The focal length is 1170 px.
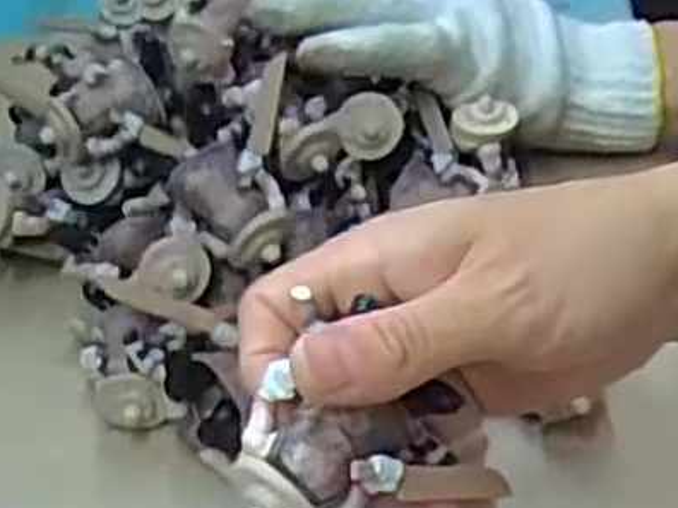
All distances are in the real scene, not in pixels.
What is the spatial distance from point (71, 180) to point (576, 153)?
23.0 cm

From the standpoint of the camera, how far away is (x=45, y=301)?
19.11 inches

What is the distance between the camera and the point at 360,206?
0.478 metres

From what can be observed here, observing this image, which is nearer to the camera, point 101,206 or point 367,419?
point 367,419

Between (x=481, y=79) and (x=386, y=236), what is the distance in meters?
0.205

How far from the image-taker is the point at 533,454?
0.412 m

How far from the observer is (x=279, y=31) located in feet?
1.566

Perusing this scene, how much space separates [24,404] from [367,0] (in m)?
0.211

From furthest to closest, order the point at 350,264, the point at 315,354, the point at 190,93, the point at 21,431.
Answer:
the point at 190,93, the point at 21,431, the point at 350,264, the point at 315,354

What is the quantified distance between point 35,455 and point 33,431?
12mm

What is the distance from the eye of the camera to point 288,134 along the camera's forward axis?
45.1 cm

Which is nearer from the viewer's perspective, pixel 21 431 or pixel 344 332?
pixel 344 332

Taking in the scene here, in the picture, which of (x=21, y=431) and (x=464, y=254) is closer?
(x=464, y=254)

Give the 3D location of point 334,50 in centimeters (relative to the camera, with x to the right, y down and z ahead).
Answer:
(-0.2, -8.1, 46.0)

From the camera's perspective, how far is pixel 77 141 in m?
0.471

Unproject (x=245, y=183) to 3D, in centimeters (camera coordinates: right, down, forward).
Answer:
(-3.4, -2.6, 43.0)

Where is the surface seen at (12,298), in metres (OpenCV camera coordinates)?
(-0.137, 0.019, 0.493)

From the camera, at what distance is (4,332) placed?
47.8 centimetres

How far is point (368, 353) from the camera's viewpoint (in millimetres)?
282

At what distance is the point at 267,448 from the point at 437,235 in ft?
0.225

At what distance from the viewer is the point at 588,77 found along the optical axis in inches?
20.24

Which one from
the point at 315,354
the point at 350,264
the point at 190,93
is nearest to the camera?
the point at 315,354

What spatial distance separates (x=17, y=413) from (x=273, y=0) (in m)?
0.191
